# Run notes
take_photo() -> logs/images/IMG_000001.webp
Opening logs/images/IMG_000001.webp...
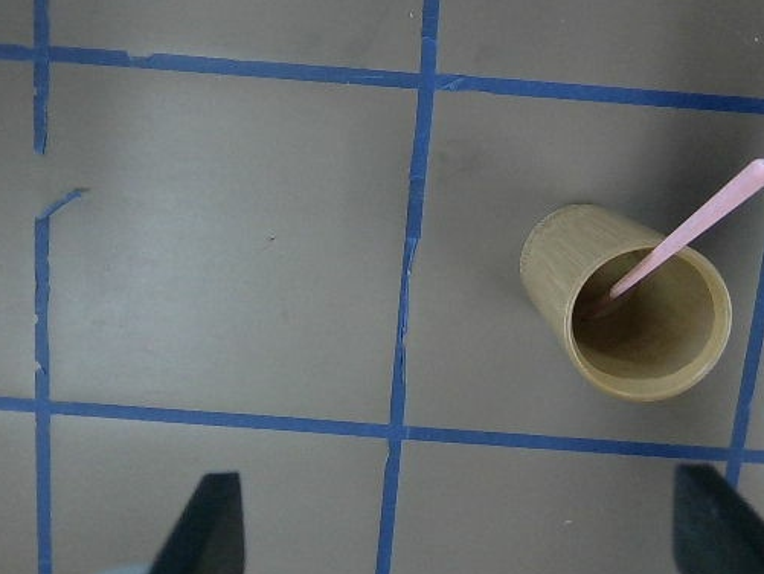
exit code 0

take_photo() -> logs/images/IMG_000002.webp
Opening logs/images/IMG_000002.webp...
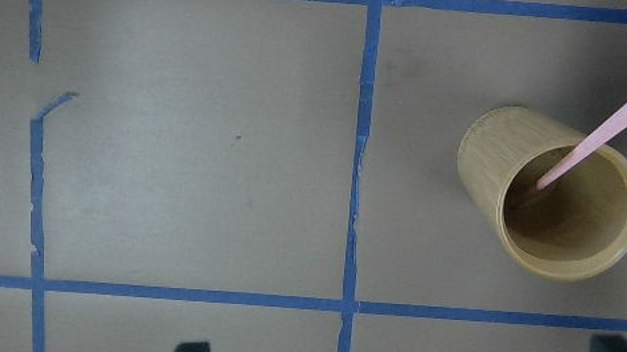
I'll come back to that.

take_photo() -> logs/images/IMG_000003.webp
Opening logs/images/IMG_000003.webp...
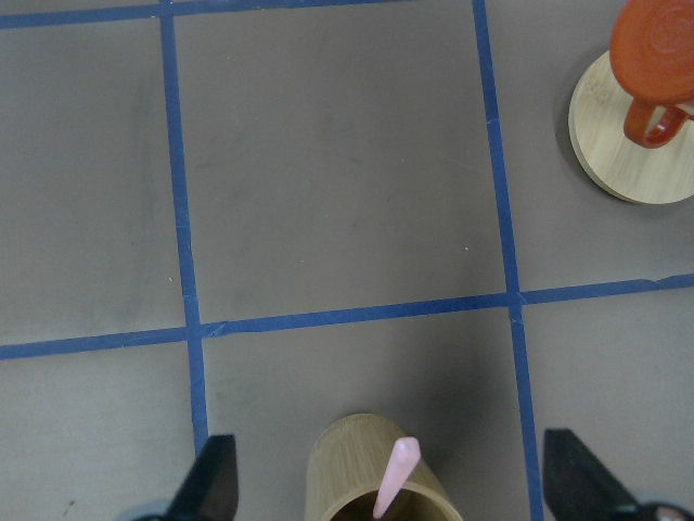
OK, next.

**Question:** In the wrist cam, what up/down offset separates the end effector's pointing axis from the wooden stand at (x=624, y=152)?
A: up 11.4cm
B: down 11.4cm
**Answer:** A

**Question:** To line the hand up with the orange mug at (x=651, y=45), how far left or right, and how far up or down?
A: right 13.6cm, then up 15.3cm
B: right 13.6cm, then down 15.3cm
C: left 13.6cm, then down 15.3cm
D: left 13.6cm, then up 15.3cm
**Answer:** A

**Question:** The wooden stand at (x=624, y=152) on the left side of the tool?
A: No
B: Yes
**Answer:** A

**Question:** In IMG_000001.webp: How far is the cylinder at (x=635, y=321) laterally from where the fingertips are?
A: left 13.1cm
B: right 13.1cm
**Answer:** B

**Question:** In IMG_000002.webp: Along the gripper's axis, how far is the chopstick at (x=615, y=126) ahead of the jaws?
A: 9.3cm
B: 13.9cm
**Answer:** B

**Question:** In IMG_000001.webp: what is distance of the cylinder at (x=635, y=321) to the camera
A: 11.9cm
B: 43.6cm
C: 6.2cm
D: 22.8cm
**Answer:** B

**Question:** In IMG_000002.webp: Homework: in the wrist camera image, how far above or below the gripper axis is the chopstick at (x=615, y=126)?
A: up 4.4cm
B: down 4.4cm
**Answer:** A

